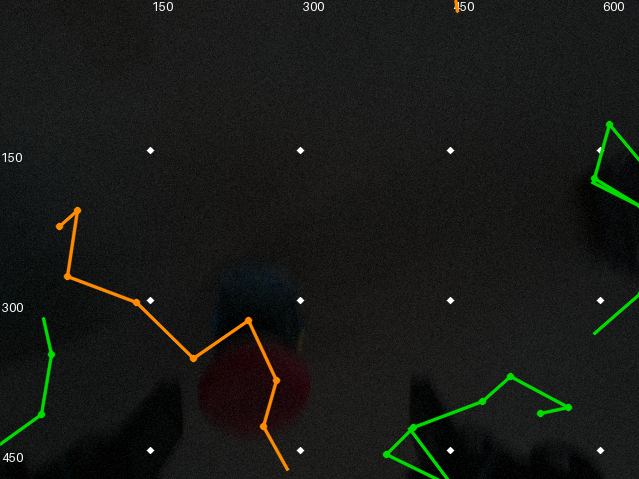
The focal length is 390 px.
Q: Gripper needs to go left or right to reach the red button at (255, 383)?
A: Pretty sure it's left.
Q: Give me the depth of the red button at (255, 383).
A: 12.9 cm or so.
